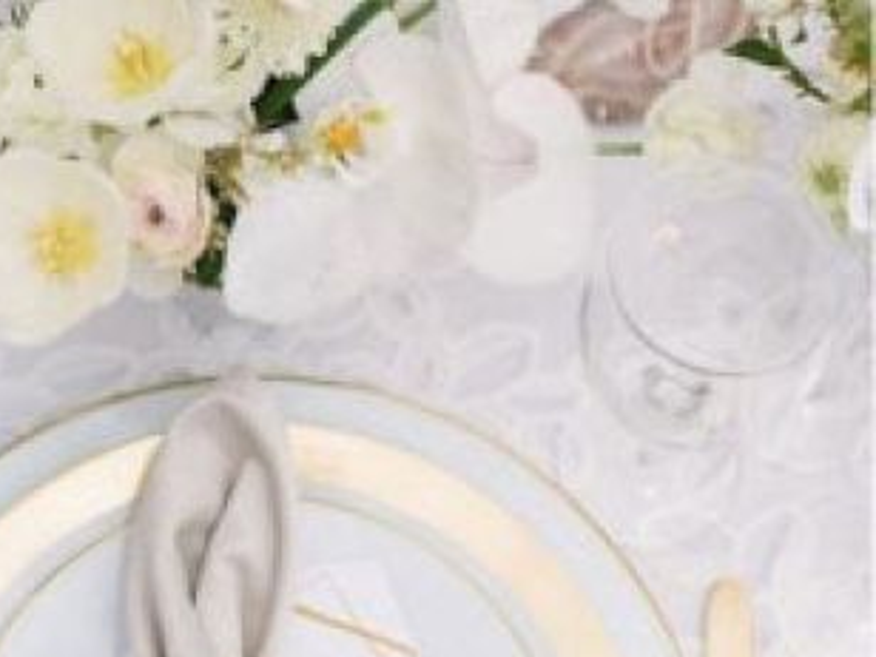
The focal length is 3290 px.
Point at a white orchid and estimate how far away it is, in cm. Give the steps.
Position in the image: (359, 211)
Edges: (263, 319), (450, 69)
Size in the image = √((450 − 263)² + (319 − 69)²) = 312 px
True size ≈ 10.2 cm
Distance from the camera = focal length × true size ÷ size in the image = 3290 × 10.2 ÷ 312 = 107.6 cm
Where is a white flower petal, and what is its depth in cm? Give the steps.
Position in the image: (544, 194)
Edges: (524, 282), (556, 83)
Size in the image = √((556 − 524)² + (282 − 83)²) = 202 px
True size ≈ 6.8 cm
Distance from the camera = focal length × true size ÷ size in the image = 3290 × 6.8 ÷ 202 = 110.8 cm
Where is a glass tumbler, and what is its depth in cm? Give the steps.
Position in the image: (706, 300)
Edges: (621, 419), (786, 183)
Size in the image = √((786 − 621)² + (419 − 183)²) = 288 px
True size ≈ 10.5 cm
Distance from the camera = focal length × true size ÷ size in the image = 3290 × 10.5 ÷ 288 = 119.9 cm
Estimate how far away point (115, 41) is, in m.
1.055
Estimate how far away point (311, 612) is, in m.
1.169
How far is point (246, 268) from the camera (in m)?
1.087
